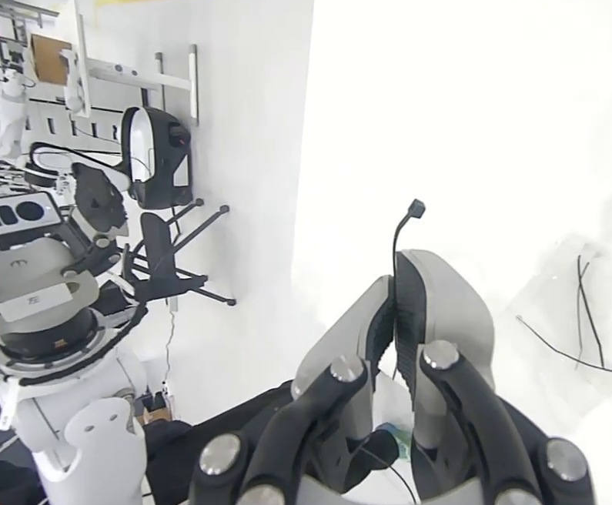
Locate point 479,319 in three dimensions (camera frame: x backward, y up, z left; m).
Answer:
(-0.091, -0.020, -0.051)

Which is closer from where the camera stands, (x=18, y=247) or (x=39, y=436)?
(x=18, y=247)

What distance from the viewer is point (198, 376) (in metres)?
3.513

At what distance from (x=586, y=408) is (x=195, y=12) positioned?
289.8cm

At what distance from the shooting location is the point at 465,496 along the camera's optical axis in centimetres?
5.2

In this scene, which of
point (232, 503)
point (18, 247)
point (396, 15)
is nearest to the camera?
point (232, 503)

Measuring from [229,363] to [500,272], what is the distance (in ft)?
9.242

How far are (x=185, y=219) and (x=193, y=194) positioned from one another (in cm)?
23.6

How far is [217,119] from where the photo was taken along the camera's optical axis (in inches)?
96.35

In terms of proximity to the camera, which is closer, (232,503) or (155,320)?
(232,503)

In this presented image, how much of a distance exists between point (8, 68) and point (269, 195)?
1.504 meters

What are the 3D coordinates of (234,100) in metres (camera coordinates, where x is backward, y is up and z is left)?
(-2.218, 0.874, 0.368)

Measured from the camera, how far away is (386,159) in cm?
38.9

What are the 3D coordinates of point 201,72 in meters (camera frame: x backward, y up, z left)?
(-2.540, 1.150, 0.615)

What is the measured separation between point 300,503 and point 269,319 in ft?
7.306

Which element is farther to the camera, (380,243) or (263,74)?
(263,74)

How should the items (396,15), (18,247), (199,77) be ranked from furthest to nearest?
1. (199,77)
2. (396,15)
3. (18,247)

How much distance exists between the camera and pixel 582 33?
0.215 meters

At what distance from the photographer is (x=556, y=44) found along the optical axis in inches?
9.04

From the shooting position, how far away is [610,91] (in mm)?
202

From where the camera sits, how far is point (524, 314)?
0.868 feet

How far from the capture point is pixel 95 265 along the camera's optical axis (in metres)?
0.326

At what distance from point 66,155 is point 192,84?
895 millimetres
